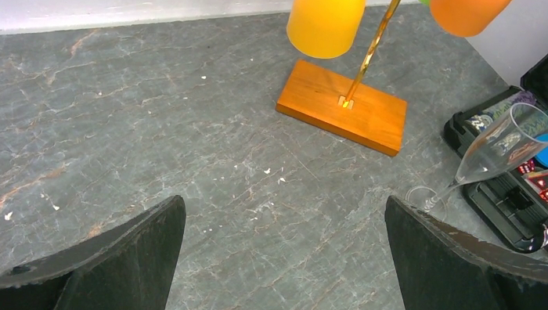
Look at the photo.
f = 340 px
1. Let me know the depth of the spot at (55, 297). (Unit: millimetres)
67
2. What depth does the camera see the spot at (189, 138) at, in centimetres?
50.3
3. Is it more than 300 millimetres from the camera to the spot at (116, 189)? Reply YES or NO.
YES
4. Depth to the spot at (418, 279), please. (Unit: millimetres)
109
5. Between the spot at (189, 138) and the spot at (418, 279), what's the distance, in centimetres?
43.4
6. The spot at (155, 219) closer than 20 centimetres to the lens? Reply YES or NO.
YES
